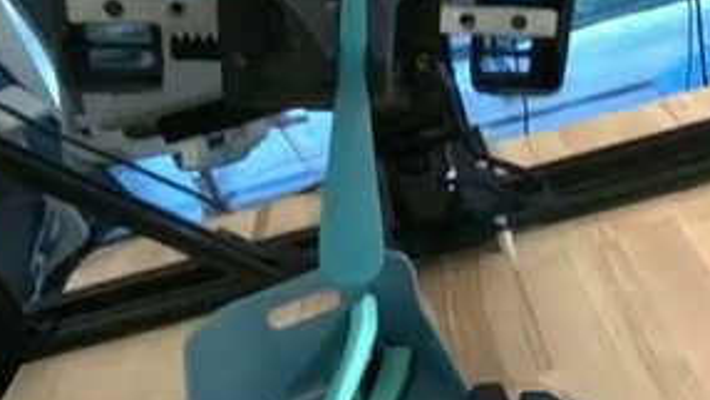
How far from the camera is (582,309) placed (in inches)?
20.65

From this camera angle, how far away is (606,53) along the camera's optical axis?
3.236 m

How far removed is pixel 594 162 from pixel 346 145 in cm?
48.5

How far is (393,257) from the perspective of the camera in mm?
497

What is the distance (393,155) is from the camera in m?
0.620

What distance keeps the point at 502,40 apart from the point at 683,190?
14.56 inches

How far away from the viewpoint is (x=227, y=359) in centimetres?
49.6

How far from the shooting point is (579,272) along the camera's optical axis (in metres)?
0.563

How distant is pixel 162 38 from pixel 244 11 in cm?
3.6

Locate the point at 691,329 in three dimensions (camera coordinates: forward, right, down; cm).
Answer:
(47.3, 20.9, 7.9)

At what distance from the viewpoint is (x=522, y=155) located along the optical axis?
2.487ft

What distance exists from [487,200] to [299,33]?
41.5 centimetres

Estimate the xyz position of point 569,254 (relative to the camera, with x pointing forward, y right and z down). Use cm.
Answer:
(58.6, 16.1, 4.1)

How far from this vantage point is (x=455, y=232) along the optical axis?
2.083ft

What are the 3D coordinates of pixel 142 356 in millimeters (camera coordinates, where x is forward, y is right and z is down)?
(647, -164, 124)

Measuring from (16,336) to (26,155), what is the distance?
161 mm

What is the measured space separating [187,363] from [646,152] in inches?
16.35

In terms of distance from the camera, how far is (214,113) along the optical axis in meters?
1.053

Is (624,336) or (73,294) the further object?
(73,294)
